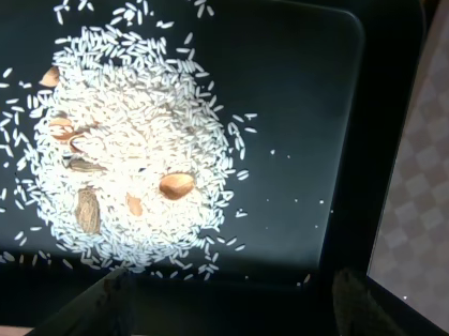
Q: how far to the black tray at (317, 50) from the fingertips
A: 0.140 metres
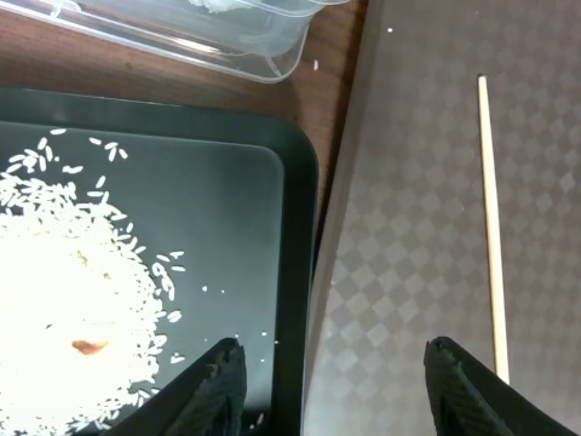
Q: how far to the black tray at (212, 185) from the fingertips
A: 0.145 metres
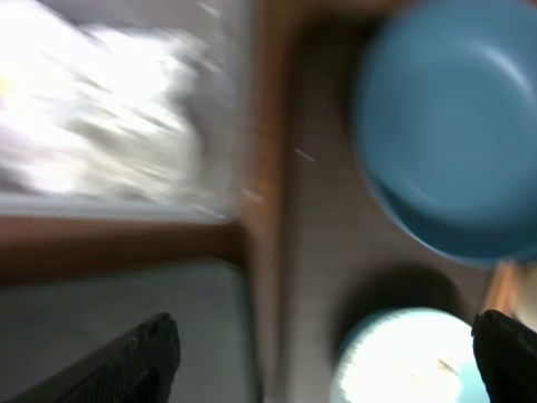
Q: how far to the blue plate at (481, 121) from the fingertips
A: 0.275 metres
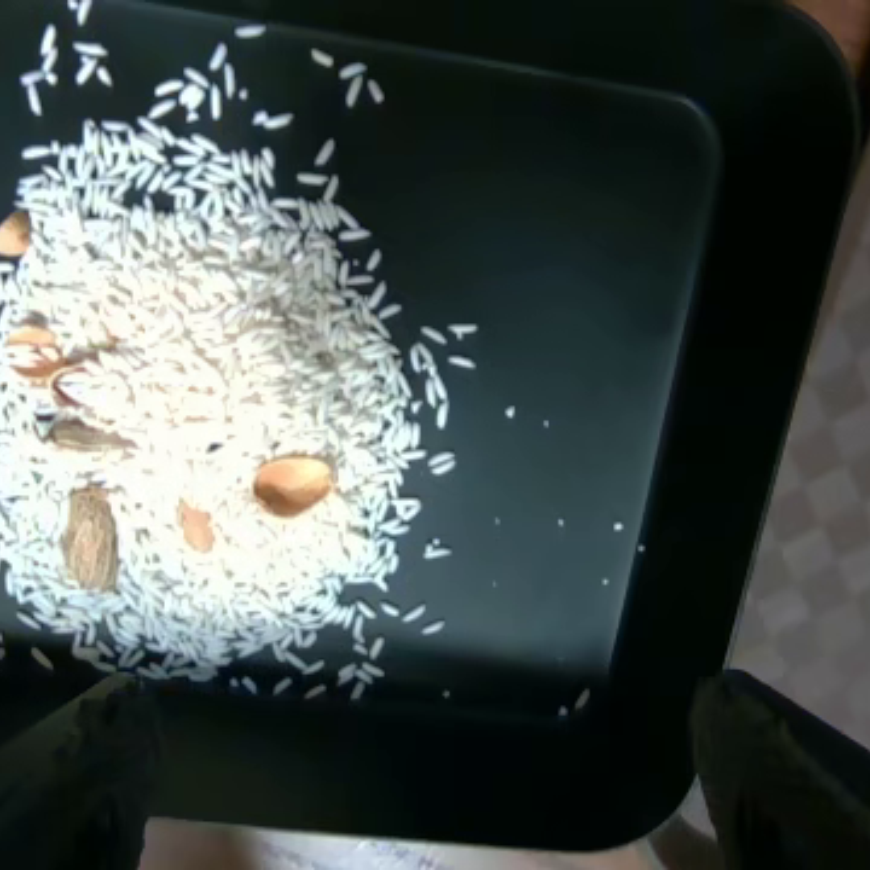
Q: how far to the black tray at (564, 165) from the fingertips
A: 0.138 metres
